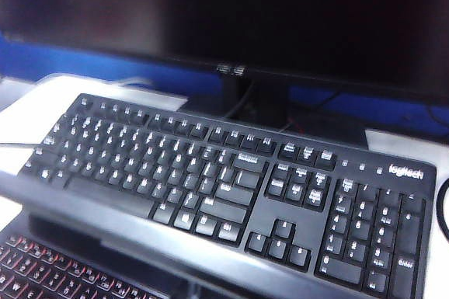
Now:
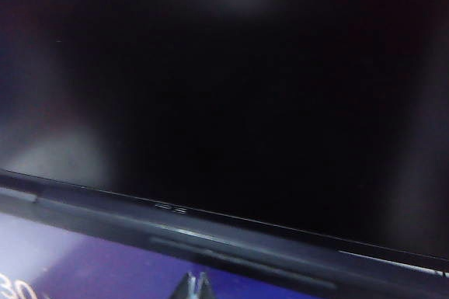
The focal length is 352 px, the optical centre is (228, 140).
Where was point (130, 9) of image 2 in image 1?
out of view
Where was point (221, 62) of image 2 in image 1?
out of view
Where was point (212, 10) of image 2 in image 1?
out of view
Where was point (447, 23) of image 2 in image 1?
out of view
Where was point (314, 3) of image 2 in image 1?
out of view
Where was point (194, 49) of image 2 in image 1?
out of view
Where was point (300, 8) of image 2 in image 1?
out of view
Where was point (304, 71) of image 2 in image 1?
out of view
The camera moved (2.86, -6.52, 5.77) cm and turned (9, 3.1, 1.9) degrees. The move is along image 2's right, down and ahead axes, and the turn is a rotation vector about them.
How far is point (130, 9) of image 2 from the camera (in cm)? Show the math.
Match in image 1: out of view, so can't triangulate
Depth by eye ≈ 18.6 cm
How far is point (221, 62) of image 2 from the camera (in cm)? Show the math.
Match in image 1: out of view, so can't triangulate
Depth by eye ≈ 18.4 cm
